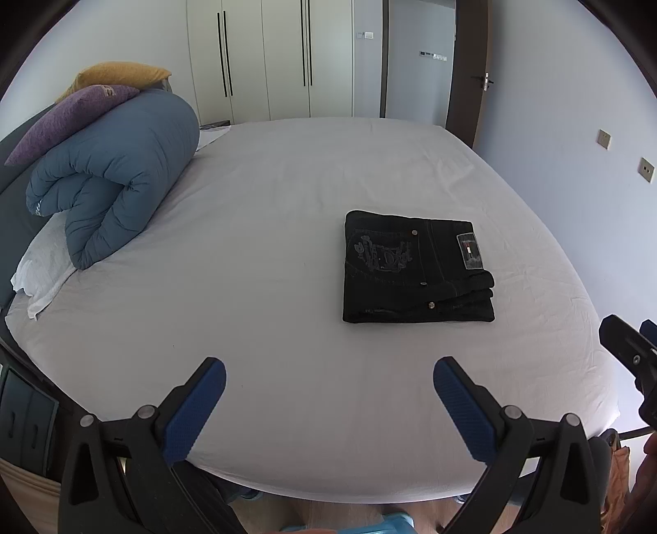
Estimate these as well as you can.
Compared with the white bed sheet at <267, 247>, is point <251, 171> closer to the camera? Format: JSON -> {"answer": false}
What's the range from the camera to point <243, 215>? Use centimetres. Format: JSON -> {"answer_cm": 60.1}
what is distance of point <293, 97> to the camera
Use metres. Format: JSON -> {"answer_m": 2.428}
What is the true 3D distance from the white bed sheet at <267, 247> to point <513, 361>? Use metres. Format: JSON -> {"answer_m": 0.515}
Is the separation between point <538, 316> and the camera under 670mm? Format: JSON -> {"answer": true}
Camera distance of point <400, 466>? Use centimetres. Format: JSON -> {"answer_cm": 23.6}
